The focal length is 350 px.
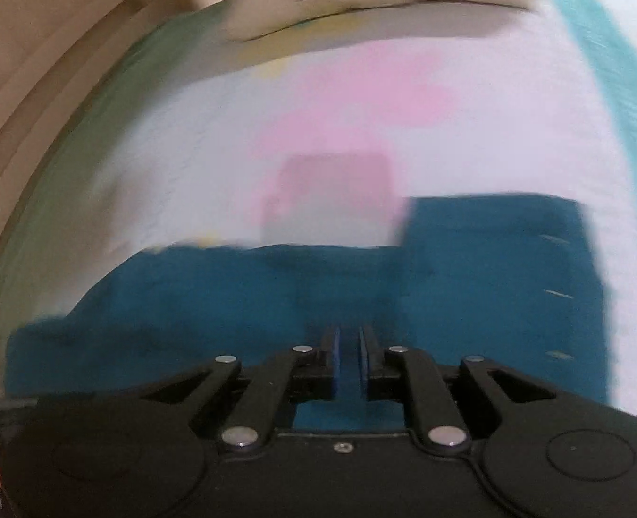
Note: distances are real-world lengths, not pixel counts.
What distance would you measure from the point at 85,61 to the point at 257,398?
40.90 inches

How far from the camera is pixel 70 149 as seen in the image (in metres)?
0.684

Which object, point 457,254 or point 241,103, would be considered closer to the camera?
point 457,254

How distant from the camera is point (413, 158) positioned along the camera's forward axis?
308 mm

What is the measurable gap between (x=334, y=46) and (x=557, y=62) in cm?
31.1

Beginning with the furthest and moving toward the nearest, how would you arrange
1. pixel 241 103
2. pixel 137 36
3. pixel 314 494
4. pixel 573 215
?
pixel 137 36 > pixel 241 103 > pixel 573 215 > pixel 314 494

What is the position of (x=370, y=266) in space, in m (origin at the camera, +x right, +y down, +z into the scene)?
(0.038, 0.006, 0.262)

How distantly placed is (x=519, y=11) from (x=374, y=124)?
329 mm

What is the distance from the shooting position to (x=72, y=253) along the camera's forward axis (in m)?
0.459

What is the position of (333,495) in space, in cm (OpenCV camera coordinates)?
(0.2, 3.6, 4.5)

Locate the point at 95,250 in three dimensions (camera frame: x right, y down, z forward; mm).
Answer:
(-320, -12, 432)

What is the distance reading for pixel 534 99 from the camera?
0.951 ft

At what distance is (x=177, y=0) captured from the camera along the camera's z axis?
2.858ft

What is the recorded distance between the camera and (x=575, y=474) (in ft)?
0.123

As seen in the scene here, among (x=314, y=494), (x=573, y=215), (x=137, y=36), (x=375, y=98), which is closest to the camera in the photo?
(x=314, y=494)

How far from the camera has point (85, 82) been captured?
27.49 inches

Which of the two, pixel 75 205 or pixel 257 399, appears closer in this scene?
pixel 257 399

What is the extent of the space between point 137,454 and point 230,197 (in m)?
0.340

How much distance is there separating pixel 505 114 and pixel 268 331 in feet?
0.979

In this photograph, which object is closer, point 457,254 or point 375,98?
point 457,254

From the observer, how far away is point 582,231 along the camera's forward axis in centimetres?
21.7

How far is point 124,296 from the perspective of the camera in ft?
1.093

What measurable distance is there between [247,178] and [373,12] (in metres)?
0.368
